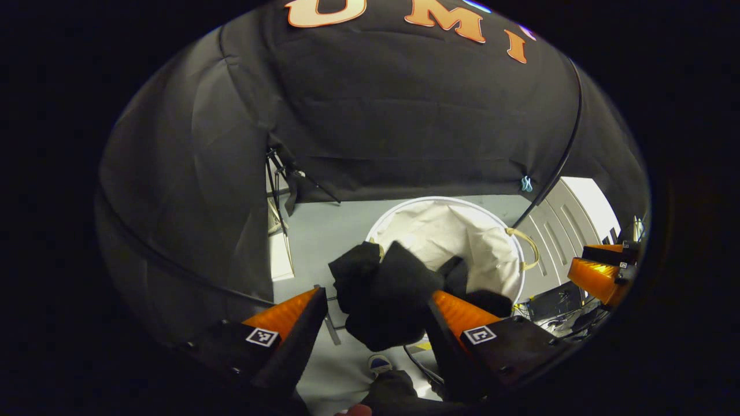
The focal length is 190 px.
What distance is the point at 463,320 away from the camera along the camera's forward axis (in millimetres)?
81

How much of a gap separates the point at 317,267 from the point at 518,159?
1.299 meters

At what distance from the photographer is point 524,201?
3.436 ft

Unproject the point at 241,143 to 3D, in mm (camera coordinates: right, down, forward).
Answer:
(-482, -290, 536)

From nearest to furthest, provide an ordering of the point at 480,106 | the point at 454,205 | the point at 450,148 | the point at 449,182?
1. the point at 454,205
2. the point at 480,106
3. the point at 450,148
4. the point at 449,182

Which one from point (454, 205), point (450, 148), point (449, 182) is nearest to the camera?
point (454, 205)

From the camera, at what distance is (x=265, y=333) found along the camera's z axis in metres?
0.061

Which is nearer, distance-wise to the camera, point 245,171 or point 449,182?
point 245,171

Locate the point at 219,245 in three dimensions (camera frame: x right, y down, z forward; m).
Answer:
(-0.528, 0.143, 0.484)

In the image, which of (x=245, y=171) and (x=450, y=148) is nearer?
(x=245, y=171)

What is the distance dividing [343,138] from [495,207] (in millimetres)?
1062

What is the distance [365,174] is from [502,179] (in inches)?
35.29

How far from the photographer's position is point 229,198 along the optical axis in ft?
1.796

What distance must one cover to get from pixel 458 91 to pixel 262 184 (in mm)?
933

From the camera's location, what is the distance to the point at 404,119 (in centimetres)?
68.8

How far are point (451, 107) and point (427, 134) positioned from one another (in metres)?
0.189

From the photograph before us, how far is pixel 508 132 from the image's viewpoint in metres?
0.671

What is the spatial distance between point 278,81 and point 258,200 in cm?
57.4

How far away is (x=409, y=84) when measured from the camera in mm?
544

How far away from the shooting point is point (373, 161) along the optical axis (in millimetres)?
880

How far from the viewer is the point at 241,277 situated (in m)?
0.528

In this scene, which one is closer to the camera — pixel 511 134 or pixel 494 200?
pixel 511 134

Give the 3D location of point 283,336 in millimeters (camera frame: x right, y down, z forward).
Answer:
(-43, 73, 65)
